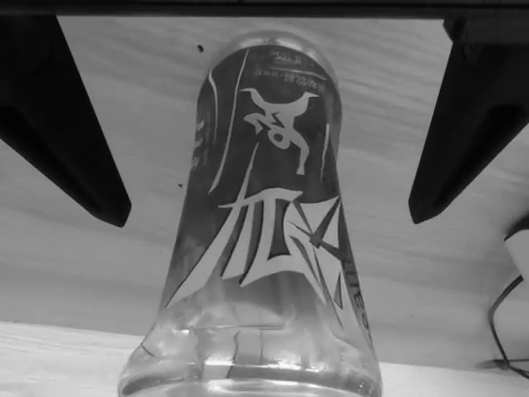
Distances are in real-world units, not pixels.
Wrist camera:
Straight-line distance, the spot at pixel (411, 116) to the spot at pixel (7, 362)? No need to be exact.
47 centimetres

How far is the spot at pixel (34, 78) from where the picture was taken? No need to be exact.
8 centimetres

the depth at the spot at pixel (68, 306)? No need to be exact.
40 centimetres

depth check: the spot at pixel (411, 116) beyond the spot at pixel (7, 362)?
No

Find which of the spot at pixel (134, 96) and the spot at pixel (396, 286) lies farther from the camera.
The spot at pixel (396, 286)

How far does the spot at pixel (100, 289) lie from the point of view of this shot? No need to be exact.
38 centimetres

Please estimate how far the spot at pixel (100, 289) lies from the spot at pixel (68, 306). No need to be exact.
6 centimetres

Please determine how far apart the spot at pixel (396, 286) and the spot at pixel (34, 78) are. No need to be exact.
36 centimetres

